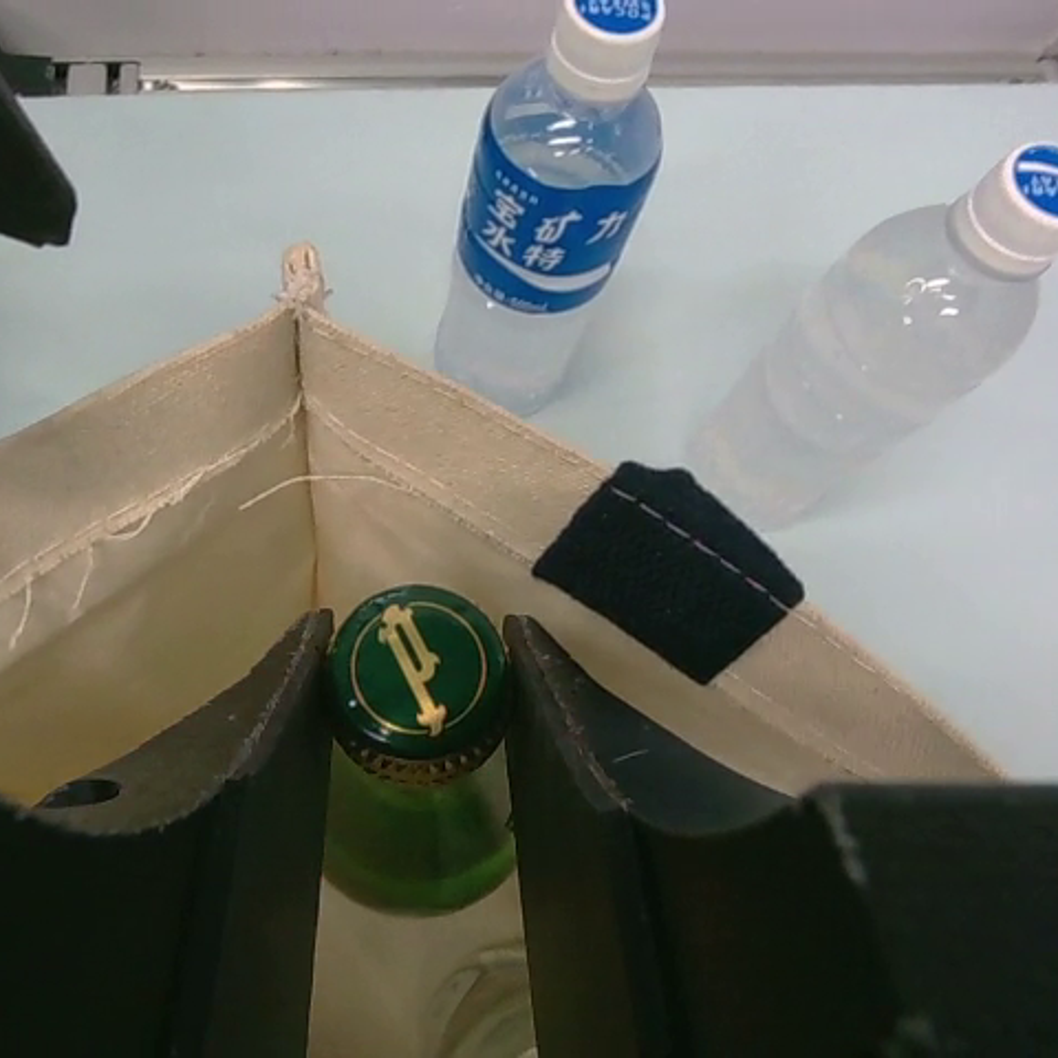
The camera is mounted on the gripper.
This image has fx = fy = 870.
Prompt: What distance is the canvas bag at [281, 472] from the camera at in metres?
Response: 0.181

Prompt: Check whether the green cap at [419, 655] measures more than 0.04 meters from side to side.
Response: nope

Prompt: Say which is more distant from the camera: the bottle at [929, 303] or the green cap at [419, 655].
Response: bottle

